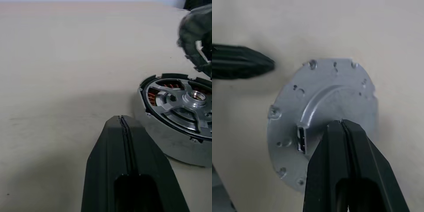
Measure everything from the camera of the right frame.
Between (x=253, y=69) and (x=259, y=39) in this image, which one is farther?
(x=259, y=39)

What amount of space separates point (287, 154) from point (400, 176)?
0.413 ft

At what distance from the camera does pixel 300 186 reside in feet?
0.34

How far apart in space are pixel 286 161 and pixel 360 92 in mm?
65

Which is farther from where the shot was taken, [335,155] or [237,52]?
[237,52]

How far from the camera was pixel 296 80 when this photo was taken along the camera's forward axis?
0.322 feet

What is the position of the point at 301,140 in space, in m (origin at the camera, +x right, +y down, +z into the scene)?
(-0.009, 0.019, 0.097)

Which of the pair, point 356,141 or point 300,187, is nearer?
point 356,141

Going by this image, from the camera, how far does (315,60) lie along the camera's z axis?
10.3 centimetres

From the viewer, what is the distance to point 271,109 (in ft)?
0.31

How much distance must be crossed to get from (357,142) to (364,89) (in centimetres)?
6.1

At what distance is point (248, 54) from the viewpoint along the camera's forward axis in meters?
0.16

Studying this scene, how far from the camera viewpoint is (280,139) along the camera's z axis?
0.315ft

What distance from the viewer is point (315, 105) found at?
0.327ft

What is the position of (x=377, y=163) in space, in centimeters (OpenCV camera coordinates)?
(2.2, 2.1, 6.4)

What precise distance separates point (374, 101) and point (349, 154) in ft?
0.25

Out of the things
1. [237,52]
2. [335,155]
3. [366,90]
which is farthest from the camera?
[237,52]

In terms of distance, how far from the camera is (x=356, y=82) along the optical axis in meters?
0.12

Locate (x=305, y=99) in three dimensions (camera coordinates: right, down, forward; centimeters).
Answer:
(-0.7, -0.4, 10.1)

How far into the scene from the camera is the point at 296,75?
9.8 cm

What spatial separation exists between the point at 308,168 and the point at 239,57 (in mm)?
135

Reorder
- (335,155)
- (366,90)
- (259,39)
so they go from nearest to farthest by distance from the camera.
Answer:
1. (335,155)
2. (366,90)
3. (259,39)

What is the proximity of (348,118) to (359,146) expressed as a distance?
45mm
